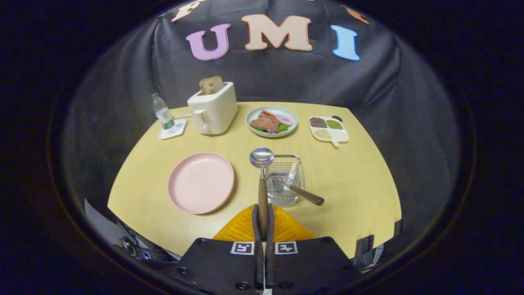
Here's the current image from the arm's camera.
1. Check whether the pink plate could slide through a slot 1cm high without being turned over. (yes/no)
No
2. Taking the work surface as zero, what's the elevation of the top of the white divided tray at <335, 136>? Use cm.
1.9cm
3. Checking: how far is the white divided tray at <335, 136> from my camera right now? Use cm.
47.4cm
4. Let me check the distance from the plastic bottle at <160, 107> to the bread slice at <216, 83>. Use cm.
27.1cm
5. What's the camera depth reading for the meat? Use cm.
49.3cm
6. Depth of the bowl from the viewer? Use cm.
57.1cm
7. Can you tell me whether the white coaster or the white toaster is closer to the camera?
The white toaster
